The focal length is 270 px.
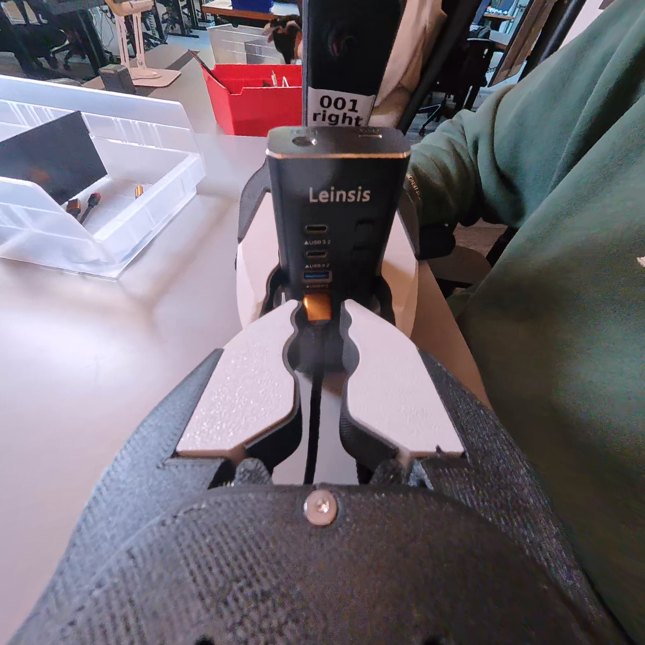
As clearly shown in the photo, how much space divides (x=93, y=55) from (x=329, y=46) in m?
4.42

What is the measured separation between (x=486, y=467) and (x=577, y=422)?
178 millimetres

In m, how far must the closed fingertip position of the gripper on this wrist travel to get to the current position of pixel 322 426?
0.10

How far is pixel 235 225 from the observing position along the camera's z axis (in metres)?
0.35

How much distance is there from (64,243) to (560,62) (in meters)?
0.47

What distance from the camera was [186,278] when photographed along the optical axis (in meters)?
0.29

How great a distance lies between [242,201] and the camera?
160mm

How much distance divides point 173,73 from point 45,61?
3.02 meters

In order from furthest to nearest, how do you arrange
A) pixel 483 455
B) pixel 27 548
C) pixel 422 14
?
pixel 422 14 > pixel 27 548 > pixel 483 455

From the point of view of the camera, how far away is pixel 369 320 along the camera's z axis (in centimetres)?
11.0

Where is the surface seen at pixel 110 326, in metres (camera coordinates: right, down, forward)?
(-0.190, 0.004, 0.242)

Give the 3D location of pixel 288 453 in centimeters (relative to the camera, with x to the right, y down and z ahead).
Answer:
(-1.0, 3.7, 7.6)

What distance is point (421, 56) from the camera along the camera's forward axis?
2.582ft

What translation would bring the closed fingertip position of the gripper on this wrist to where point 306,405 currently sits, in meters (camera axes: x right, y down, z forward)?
(-0.012, 0.075, 0.068)

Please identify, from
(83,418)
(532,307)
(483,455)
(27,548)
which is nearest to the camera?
(483,455)

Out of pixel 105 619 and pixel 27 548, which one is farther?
pixel 27 548

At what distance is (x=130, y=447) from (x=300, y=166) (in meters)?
0.10

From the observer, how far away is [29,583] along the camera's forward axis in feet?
0.46

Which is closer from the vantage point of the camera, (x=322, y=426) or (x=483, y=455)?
(x=483, y=455)

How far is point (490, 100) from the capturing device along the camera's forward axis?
0.31m

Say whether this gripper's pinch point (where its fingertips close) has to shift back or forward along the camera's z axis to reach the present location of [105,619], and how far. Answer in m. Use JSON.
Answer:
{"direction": "back", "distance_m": 0.106}

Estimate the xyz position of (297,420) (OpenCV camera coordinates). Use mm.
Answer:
(-7, 27, 74)

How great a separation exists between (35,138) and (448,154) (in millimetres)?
469

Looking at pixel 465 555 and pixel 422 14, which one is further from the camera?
pixel 422 14

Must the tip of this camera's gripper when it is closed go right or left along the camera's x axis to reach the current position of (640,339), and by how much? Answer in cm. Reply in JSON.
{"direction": "right", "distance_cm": 18.8}

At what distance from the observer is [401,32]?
75.7cm

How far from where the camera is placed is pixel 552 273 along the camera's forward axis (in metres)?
0.21
